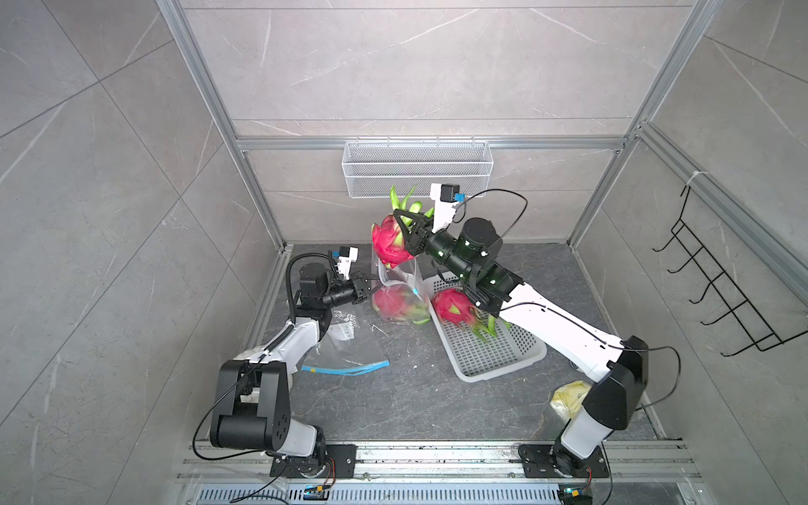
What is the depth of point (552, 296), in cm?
107.1
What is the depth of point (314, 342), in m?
0.64
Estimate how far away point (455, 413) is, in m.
0.83
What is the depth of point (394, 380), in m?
0.88
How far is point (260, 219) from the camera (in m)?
1.13
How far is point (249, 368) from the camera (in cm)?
47.6
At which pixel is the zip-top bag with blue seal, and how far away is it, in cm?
(348, 347), 94.3 cm
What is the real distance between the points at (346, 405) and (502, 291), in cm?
56.6
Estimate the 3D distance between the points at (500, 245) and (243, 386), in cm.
46.2
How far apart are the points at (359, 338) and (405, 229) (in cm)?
47.9
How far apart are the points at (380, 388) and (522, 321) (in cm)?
51.0
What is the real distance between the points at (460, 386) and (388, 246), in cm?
47.5
